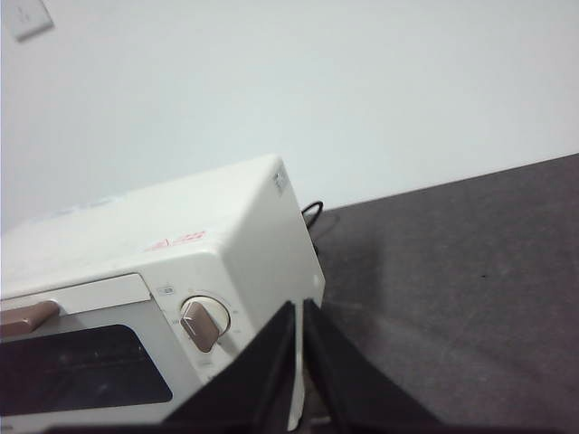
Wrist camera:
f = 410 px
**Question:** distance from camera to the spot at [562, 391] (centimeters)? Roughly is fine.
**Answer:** 32 centimeters.

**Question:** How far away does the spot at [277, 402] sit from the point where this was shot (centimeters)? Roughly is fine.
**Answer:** 9 centimeters.

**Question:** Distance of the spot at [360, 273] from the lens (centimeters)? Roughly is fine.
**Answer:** 56 centimeters.

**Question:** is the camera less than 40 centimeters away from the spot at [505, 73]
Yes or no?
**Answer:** No.

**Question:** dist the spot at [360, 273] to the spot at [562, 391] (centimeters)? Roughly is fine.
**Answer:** 27 centimeters.

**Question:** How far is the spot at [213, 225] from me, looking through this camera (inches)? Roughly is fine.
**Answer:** 12 inches.

